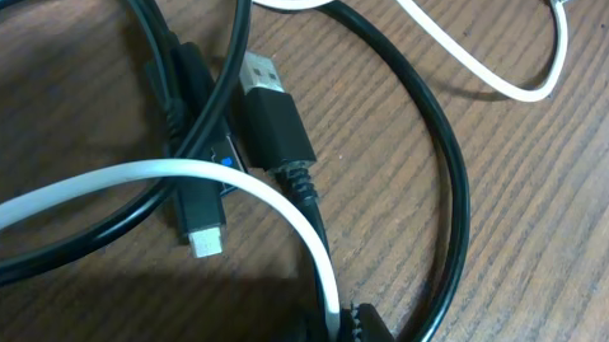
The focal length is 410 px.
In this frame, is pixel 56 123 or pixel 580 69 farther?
pixel 580 69

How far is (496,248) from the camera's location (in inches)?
4.46

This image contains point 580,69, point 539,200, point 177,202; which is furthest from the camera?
point 580,69

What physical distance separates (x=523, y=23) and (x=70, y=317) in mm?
166

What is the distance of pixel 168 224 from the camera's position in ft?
0.337

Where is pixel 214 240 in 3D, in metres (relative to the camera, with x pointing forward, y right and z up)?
(0.097, -0.021, -0.016)

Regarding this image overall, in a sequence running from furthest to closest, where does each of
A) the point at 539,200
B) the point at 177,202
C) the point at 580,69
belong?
the point at 580,69
the point at 539,200
the point at 177,202

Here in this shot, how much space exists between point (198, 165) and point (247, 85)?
36 millimetres

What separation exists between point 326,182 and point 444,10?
0.079 m

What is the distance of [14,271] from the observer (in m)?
0.083

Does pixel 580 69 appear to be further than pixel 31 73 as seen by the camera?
Yes

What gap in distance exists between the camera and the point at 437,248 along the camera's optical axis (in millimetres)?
111

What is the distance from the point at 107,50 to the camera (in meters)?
0.117

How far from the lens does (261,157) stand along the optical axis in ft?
0.352

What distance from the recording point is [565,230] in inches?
4.67

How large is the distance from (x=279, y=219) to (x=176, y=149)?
30 mm

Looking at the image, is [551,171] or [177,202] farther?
[551,171]

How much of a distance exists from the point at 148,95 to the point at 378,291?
0.262 ft

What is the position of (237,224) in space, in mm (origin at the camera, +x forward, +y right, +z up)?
(105, -17, -14)

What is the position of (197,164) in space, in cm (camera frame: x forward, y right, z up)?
(8.4, -2.1, 0.1)

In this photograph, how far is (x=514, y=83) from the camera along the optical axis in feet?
0.446

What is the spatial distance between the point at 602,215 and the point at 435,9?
87 mm

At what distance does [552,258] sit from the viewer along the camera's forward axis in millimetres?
115
